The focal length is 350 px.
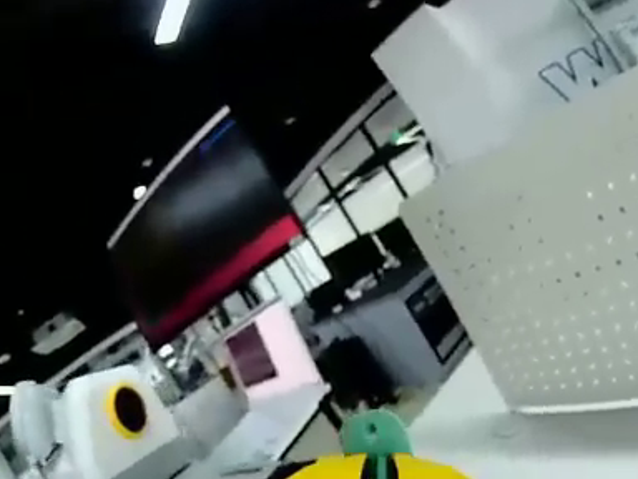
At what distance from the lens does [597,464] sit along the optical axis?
0.240 metres

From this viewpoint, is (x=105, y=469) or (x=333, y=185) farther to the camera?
(x=333, y=185)

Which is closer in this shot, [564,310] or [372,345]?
[564,310]

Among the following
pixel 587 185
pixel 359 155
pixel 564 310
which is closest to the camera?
pixel 587 185

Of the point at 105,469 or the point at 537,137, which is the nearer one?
the point at 105,469

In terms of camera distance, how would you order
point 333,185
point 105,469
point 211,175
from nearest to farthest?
point 105,469, point 211,175, point 333,185

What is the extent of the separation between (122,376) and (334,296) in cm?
297.9

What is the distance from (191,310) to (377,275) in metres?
2.543

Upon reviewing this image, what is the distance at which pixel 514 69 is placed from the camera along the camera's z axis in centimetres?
222.8

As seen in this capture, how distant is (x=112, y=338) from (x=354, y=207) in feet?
13.637

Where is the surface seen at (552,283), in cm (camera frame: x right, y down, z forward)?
(26.1, 4.3, 33.2)

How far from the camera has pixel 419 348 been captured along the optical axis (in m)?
2.340

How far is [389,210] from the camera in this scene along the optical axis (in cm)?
439.2

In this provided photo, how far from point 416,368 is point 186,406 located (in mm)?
2694

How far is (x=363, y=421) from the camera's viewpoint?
117 millimetres

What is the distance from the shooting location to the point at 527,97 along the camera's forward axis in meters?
2.244

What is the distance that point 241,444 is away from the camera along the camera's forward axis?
0.717m

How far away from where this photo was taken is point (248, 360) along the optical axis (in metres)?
0.922

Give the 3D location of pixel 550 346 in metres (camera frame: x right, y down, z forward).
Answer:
(0.289, 0.129, 0.358)

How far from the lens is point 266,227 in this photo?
712 mm

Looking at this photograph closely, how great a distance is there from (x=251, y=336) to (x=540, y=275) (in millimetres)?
739

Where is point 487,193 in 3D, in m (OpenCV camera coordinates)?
(0.186, -0.056, 0.362)

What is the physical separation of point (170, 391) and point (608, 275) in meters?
4.960
